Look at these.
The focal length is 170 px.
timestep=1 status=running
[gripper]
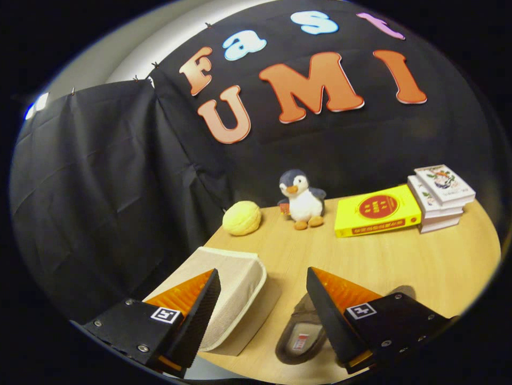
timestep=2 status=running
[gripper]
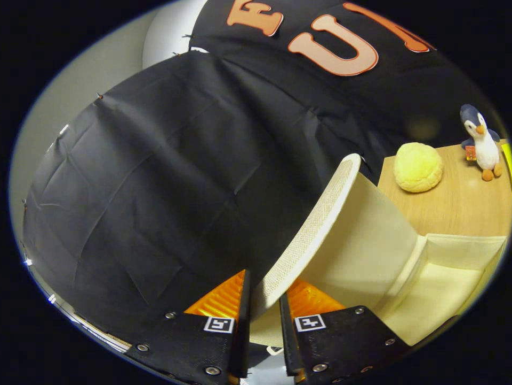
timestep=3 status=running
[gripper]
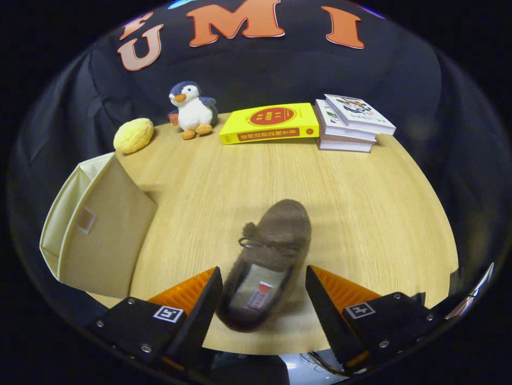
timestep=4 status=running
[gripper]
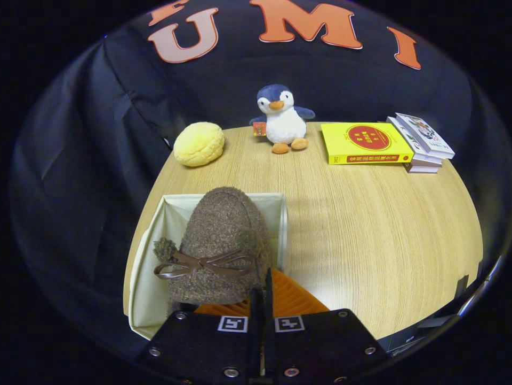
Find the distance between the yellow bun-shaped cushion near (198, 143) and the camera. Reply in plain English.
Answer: Measured from the camera, the yellow bun-shaped cushion near (198, 143) is 0.455 m away.
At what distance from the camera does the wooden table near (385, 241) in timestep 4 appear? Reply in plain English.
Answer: The wooden table near (385, 241) in timestep 4 sits 0.284 m from the camera.
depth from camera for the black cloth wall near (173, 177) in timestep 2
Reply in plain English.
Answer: The camera is separated from the black cloth wall near (173, 177) in timestep 2 by 0.583 m.
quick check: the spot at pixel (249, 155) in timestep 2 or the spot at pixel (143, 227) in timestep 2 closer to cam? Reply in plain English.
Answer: Between the spot at pixel (143, 227) in timestep 2 and the spot at pixel (249, 155) in timestep 2, the nearer to the camera turns out to be the spot at pixel (143, 227) in timestep 2.
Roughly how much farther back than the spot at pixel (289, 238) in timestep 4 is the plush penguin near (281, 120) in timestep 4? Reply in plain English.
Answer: The depth of the plush penguin near (281, 120) in timestep 4 exceeds that of the spot at pixel (289, 238) in timestep 4 by 0.101 m.
